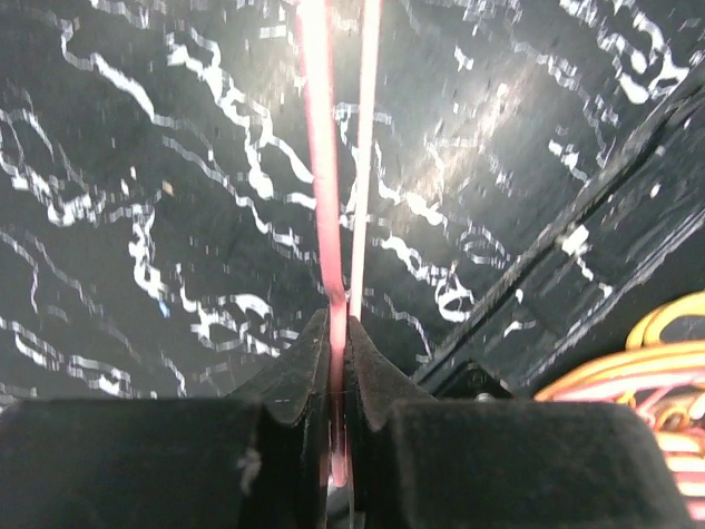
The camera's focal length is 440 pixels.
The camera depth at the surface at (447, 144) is 0.309 meters.
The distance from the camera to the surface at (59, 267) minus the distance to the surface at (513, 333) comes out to -0.054 meters.
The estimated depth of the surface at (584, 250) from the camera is 0.344 meters.
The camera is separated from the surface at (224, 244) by 0.309 meters.
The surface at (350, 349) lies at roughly 0.107 meters from the camera.
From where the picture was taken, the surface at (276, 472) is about 0.048 meters away.
